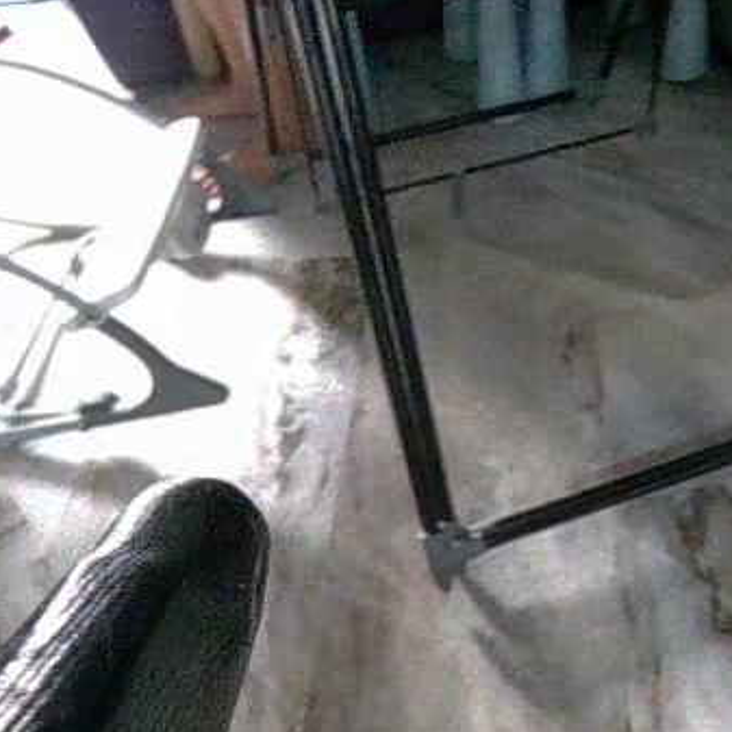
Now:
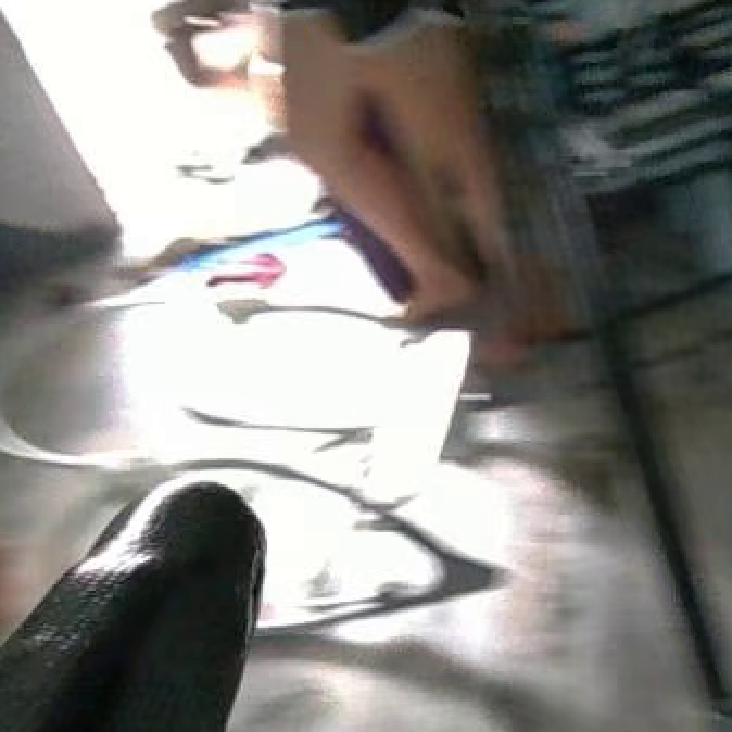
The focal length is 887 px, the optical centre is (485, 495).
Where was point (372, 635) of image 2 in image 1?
[74, 449]
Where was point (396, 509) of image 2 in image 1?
[112, 310]
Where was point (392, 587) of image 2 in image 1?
[101, 399]
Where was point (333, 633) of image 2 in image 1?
[28, 446]
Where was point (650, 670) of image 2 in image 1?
[373, 495]
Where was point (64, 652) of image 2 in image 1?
on the gripper
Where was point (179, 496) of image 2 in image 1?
on the gripper
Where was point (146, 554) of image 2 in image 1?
on the gripper
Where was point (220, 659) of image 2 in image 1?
on the gripper
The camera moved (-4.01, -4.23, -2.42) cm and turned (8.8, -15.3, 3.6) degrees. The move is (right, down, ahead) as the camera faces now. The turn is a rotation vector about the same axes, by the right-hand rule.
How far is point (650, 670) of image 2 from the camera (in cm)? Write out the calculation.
In image 1: (373, 495)
Lens distortion: small
Without the rotation = (373, 495) rotated by (-8.8, 15.3, -3.6) degrees = (616, 633)
Parallax in y = 633 − 670 = -37 px
Pixels from centre = 633 − 495 = 138 px
Depth = (focal length × move down − pixels from centre × move ahead) ÷ parallax = (887 × (-4.23) − 138 × (-2.42)) ÷ (-37) = (-3752.01 − (-333.96)) ÷ (-37) = -3418.05 ÷ (-37) = 92.4 cm
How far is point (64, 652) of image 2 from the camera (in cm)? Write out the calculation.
In image 1: it moves with the camera, so can't triangulate
Depth by eye ≈ 6.7 cm
